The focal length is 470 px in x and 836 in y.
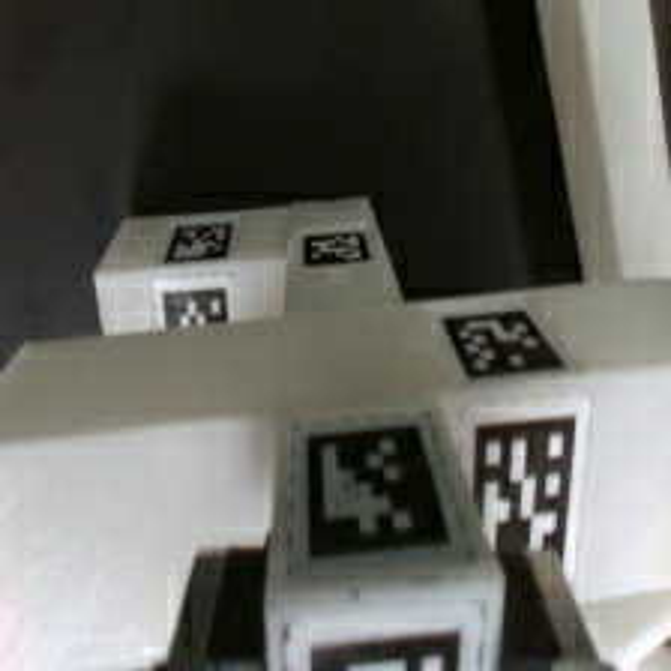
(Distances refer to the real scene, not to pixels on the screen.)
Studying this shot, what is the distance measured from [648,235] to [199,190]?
0.148m

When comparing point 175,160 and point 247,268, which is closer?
point 247,268

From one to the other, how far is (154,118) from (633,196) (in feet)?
0.515

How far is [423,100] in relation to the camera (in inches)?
6.81

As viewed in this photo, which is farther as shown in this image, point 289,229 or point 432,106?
point 432,106

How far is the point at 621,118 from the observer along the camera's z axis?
139 mm

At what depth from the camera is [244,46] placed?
16.5 cm

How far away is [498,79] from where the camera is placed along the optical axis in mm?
172

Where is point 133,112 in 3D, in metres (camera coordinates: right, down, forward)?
(-0.073, -0.043, 0.167)

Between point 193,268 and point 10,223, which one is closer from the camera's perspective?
point 193,268

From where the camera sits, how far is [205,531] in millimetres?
90

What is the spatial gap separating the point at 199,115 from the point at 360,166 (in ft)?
0.194

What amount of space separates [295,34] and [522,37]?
81 mm

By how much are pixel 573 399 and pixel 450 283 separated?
9.6 centimetres

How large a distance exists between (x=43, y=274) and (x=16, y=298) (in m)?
0.012

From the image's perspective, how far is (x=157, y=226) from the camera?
165 mm

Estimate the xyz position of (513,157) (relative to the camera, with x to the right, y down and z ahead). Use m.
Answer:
(0.065, -0.037, 0.178)

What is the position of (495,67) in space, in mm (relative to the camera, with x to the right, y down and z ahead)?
(56, -53, 172)

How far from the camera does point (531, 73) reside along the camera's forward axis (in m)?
0.172

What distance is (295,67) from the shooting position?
0.551 ft

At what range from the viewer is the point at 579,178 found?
0.159 meters
